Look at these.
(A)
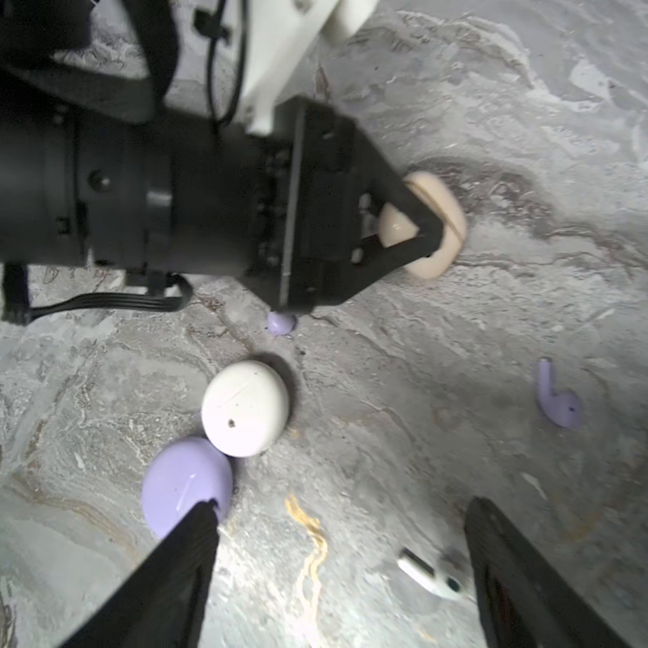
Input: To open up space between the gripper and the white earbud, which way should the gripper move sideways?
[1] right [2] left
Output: 2
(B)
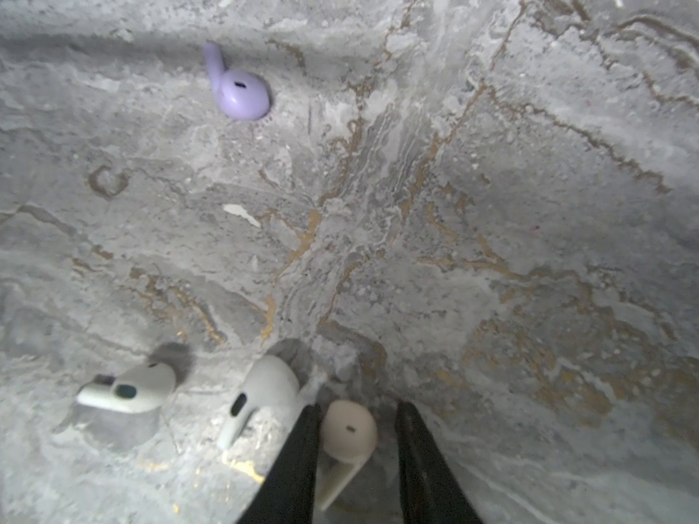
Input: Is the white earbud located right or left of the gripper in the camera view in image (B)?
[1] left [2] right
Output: 1
